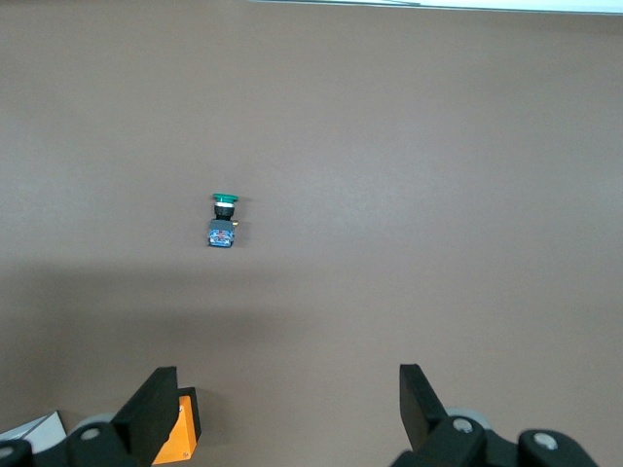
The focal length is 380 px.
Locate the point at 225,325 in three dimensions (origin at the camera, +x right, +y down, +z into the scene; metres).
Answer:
(-0.138, 0.141, 0.588)

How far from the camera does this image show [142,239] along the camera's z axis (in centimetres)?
57.5

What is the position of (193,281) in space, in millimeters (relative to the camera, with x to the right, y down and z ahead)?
(-187, 72, 582)

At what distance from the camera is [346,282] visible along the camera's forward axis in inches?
23.46

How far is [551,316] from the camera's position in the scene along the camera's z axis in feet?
2.026

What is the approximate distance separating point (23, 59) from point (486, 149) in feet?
2.355

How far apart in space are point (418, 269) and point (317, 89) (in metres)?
0.323

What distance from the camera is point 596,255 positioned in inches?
24.30

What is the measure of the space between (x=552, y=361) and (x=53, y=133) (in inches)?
34.28

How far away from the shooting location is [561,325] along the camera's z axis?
61.9cm

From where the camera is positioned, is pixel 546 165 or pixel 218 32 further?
pixel 546 165

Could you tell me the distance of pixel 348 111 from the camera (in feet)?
1.917

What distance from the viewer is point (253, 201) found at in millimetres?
582

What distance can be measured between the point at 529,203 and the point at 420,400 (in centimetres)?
58.9

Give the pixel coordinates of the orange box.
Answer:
[175, 428]

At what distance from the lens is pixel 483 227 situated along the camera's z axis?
1.984ft

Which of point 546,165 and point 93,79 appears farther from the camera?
point 546,165

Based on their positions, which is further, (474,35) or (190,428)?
(474,35)
